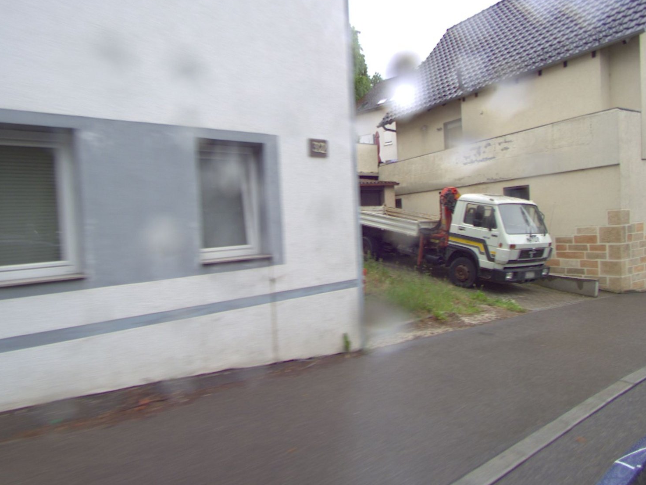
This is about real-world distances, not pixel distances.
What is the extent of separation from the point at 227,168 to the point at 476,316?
17.4ft

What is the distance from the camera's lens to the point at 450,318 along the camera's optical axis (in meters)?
7.83

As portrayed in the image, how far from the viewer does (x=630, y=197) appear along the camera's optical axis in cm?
1236

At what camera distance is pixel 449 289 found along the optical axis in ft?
33.6

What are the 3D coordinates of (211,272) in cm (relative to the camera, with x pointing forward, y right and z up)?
(436, -115, -30)

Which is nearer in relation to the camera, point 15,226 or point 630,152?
point 15,226

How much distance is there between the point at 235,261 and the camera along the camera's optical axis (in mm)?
4545

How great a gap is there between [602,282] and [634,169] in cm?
301

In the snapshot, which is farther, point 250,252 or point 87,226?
point 250,252

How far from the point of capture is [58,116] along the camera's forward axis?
3.43 m

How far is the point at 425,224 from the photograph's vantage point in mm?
12488

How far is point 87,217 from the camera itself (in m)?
3.56

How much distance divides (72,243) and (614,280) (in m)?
13.3

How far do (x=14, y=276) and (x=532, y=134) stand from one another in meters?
14.2

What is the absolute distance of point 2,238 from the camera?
11.6 feet

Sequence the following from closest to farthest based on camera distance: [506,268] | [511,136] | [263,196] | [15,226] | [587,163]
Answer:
[15,226], [263,196], [506,268], [587,163], [511,136]

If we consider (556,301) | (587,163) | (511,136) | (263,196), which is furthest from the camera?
(511,136)

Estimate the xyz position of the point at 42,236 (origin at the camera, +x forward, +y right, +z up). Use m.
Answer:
(3.72, -2.55, 0.05)

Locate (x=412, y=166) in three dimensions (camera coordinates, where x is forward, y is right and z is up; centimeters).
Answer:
(1806, 354, 295)

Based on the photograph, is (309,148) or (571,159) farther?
(571,159)

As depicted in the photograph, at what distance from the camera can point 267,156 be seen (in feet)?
15.9

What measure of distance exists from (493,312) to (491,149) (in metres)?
8.29

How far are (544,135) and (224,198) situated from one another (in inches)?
462
